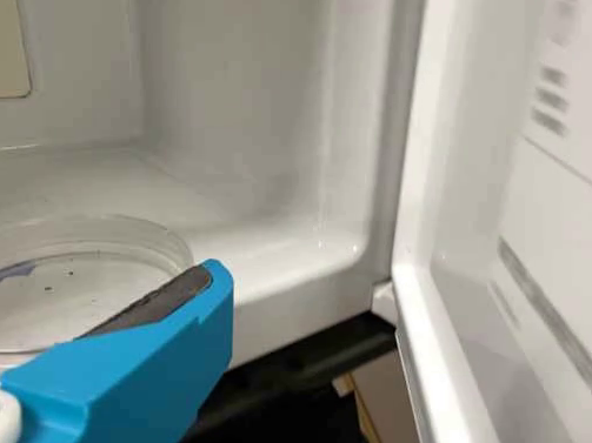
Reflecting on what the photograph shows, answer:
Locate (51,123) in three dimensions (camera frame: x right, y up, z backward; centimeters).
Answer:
(-17.5, 7.0, -37.6)

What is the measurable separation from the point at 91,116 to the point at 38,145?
42 mm

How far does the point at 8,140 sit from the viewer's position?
0.364m

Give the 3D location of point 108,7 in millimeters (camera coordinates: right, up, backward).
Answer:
(-129, 148, -363)

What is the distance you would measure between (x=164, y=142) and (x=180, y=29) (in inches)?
3.25

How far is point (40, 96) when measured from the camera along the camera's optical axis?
366 millimetres

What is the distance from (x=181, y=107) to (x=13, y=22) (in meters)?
0.120

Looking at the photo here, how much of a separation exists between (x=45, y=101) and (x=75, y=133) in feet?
0.098

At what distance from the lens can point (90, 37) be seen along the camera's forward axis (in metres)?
0.366

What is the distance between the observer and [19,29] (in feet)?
1.121

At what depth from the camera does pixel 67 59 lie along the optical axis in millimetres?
365

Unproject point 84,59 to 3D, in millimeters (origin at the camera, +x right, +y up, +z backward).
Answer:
(-149, 114, -370)

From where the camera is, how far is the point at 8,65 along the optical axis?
0.346 metres

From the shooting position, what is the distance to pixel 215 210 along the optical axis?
0.980 feet

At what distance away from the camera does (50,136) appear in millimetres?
378

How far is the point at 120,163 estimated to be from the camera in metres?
0.367
